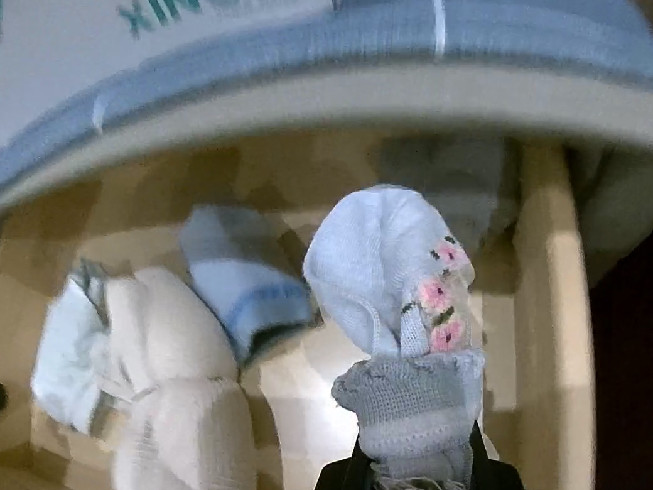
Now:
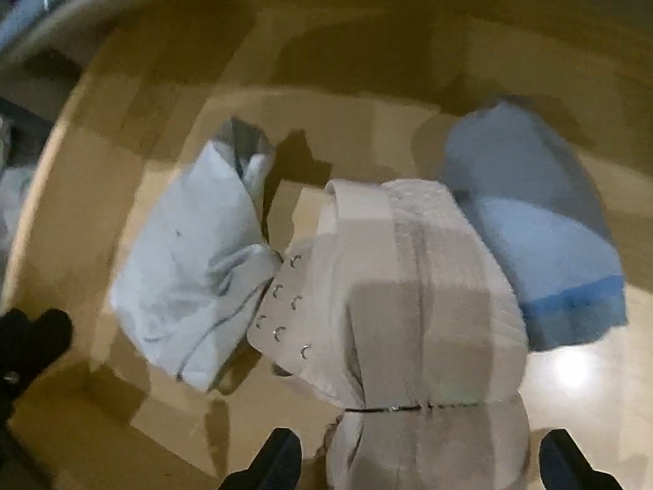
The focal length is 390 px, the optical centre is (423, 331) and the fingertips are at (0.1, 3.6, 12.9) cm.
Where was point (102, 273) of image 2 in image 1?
[28, 382]
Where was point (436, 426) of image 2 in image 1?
[161, 397]
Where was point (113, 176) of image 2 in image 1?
[27, 309]
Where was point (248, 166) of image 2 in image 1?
[90, 285]
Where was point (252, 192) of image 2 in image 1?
[93, 300]
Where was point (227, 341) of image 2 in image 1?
[93, 394]
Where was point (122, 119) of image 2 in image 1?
[28, 268]
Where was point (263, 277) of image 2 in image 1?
[108, 351]
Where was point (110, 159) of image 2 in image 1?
[25, 297]
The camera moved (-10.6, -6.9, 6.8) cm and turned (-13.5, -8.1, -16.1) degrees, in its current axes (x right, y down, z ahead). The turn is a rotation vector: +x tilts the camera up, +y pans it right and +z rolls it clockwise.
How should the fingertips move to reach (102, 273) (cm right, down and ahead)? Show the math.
Match in image 1: (28, 382)
Lens distortion: too large to triangulate
Depth by eye: about 16.1 cm
Right of the camera: about -18.0 cm
Down from the camera: about -3.2 cm
Offset = (right, down, depth) - fingertips = (-18.0, -3.2, 16.1) - (0.1, 3.6, 12.9) = (-18.1, -6.8, 3.2) cm
Between the fingers? no
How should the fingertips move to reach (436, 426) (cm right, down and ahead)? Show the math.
Match in image 1: (161, 397)
Lens distortion: too large to triangulate
Depth by eye: about 10.4 cm
Right of the camera = (x - centre x) * depth / focal length = (436 - 423) * 10.4 / 390 = 0.3 cm
Down from the camera = (y - centre y) * depth / focal length = (426 - 331) * 10.4 / 390 = 2.5 cm
Offset = (right, down, depth) - fingertips = (0.3, 2.5, 10.4) - (0.1, 3.6, 12.9) = (0.2, -1.1, -2.5) cm
Between the fingers? maybe
